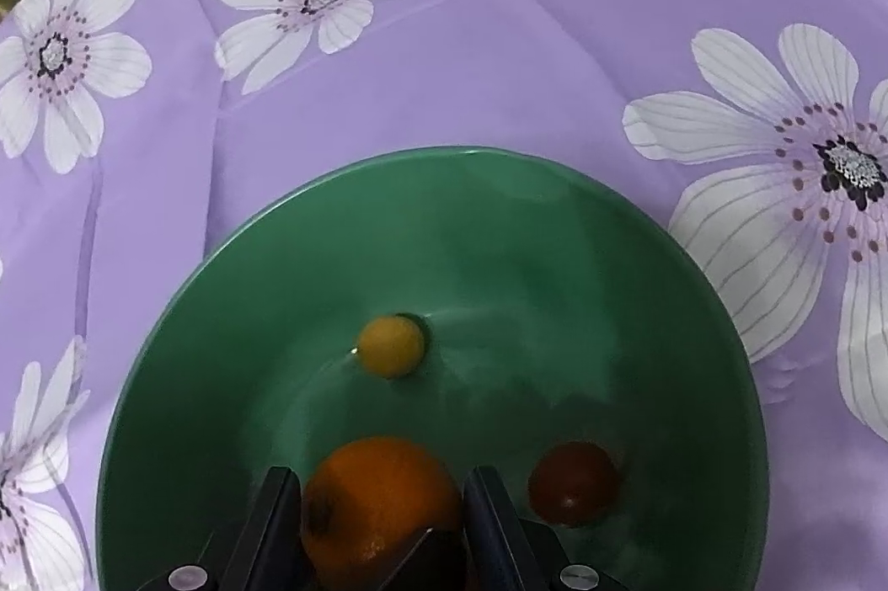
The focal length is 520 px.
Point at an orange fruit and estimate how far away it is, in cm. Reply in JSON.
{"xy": [374, 492], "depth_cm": 11.5}
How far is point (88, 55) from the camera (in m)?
0.422
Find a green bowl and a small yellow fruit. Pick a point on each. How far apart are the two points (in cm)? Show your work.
Green bowl: pixel (565, 314), depth: about 16.7 cm
Small yellow fruit: pixel (393, 344), depth: about 20.4 cm
Offset in the image plane: about 5.9 cm
Depth offset = 20.4 - 16.7 = 3.7 cm
Distance = sqrt(offset in the image plane^2 + depth offset^2) = sqrt(5.9^2 + 3.7^2) = 7.0 cm
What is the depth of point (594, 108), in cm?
23.4
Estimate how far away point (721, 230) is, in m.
0.182
